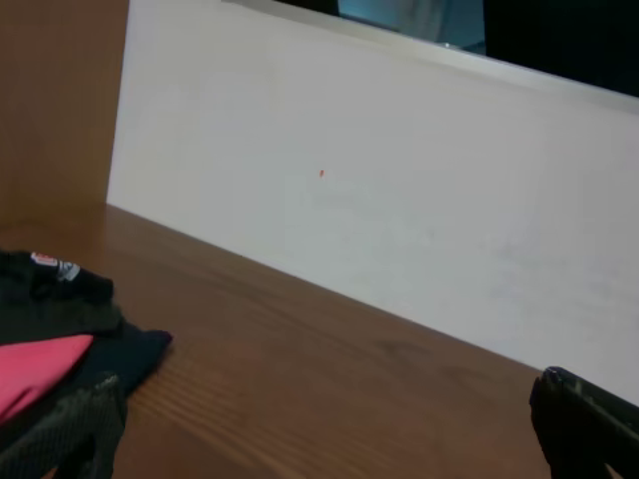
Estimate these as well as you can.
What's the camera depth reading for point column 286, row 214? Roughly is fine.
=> about 26 inches
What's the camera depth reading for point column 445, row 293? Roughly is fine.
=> about 25 inches
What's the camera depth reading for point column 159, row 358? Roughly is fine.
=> about 16 inches
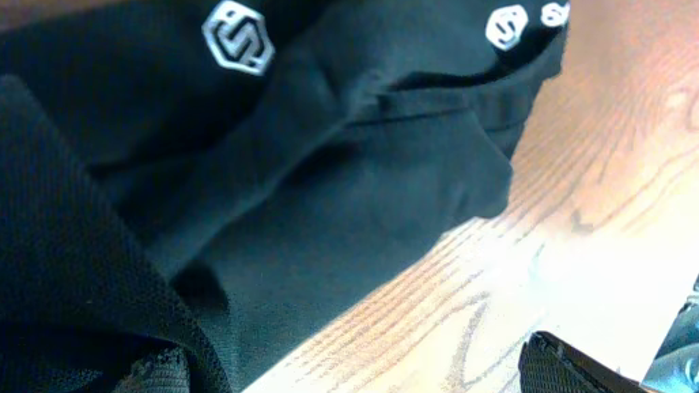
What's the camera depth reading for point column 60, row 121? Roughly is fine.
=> about 4 inches
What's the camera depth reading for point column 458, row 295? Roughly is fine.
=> about 10 inches
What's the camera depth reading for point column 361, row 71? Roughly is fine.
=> about 5 inches
